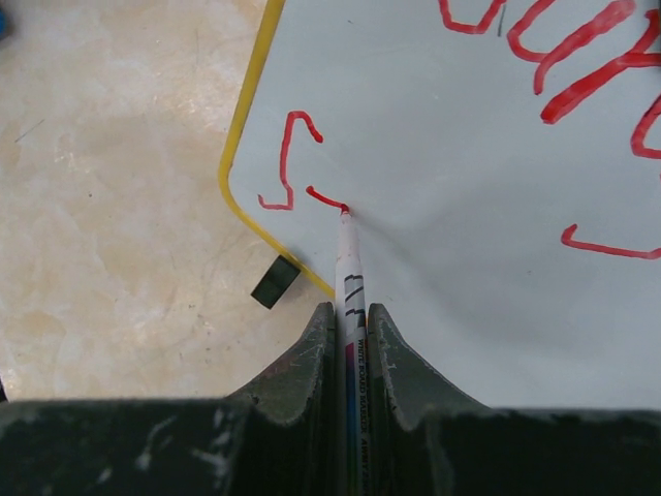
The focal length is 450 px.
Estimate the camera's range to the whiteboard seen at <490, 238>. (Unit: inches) About 6 in from the camera.
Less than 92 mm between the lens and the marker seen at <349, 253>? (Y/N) N.
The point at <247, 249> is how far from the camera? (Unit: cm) I'd say 25 cm.
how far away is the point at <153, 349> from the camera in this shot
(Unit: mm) The camera is 253 mm from the point at <153, 349>.
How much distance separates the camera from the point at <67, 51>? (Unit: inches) Maybe 10 in.
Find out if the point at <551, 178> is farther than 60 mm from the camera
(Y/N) Y.
